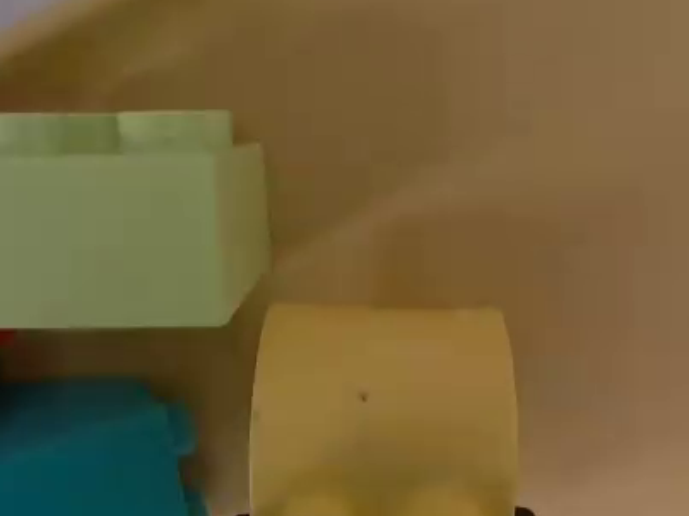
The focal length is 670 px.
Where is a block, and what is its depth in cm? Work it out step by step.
Position in the image: (382, 407)
Endpoints: (252, 503), (514, 508)
Apparent size = √((514 − 252)² + (508 − 503)²) = 262 px
True size ≈ 3.1 cm
Depth = focal length × true size / apparent size = 670 × 3.1 / 262 = 7.9 cm
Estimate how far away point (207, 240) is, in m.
0.076
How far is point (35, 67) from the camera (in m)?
0.101
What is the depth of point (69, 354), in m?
0.113
